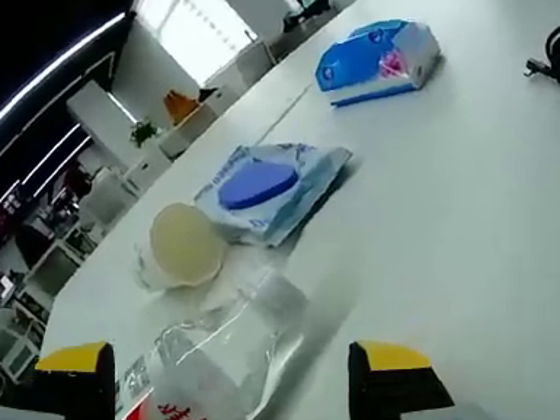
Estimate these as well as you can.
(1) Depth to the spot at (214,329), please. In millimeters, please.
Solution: 135mm
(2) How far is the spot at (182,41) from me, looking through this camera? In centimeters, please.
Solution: 369.6cm
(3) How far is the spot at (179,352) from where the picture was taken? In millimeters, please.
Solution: 122mm
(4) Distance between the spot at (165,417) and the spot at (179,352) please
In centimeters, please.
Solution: 3.2cm
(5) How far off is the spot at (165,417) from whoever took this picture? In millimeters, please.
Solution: 101mm
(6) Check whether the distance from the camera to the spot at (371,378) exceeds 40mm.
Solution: yes
